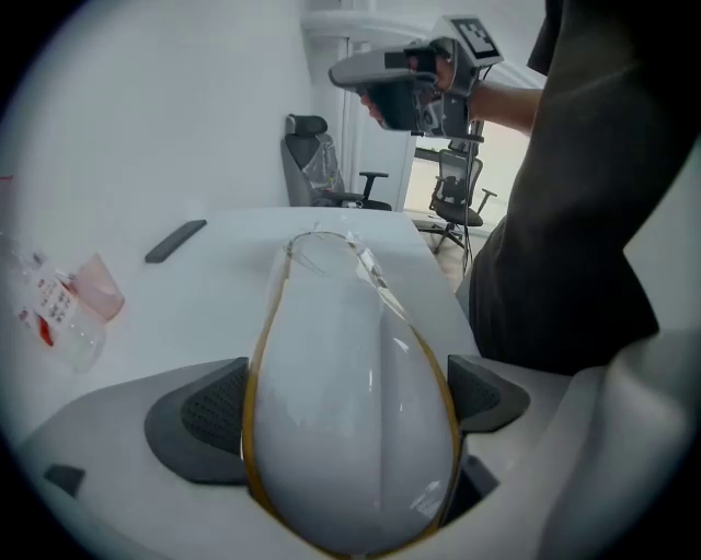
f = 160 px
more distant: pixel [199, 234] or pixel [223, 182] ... pixel [223, 182]
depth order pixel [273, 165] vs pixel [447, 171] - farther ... pixel [447, 171]
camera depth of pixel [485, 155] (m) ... 1.803
